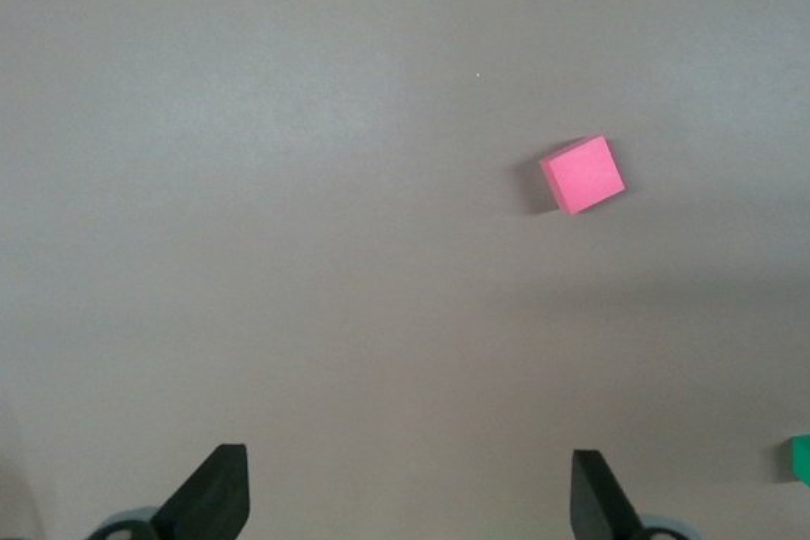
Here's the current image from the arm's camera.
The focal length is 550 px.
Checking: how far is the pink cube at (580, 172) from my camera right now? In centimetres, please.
Approximately 54.8 centimetres.

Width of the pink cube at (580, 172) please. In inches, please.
Approximately 2.6 inches.

